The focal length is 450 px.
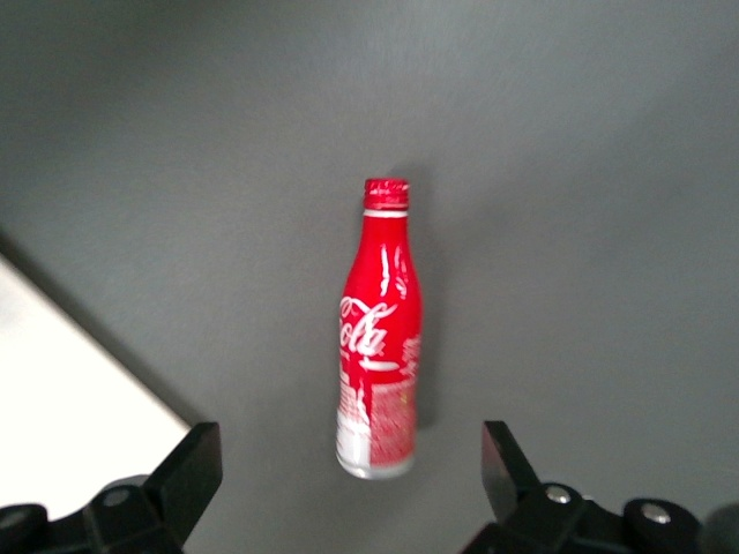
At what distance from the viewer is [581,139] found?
0.932 ft

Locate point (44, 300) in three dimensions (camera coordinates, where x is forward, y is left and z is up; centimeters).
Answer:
(29.6, 22.2, -1.5)

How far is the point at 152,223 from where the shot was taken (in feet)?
0.95

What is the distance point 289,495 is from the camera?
0.33 m

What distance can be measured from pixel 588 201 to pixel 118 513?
29.6 cm

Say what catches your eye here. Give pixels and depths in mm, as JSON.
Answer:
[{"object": "coke bottle", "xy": [378, 335], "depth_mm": 245}, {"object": "tray", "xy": [69, 394], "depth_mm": 306}]

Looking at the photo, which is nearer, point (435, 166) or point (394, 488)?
point (435, 166)

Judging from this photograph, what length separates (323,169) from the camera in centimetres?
28.7

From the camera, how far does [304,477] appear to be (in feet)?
1.06

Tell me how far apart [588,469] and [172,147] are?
1.201 ft

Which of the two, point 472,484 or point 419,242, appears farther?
point 472,484

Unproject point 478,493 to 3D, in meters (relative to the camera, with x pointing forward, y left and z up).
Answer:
(0.327, -0.077, -0.159)

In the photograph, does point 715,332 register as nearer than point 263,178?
No

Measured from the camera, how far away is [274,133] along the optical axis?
0.28 m

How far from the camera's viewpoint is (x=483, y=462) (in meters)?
0.14

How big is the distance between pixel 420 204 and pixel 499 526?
23.2cm

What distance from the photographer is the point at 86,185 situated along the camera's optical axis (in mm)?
286

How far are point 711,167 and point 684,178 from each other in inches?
0.73
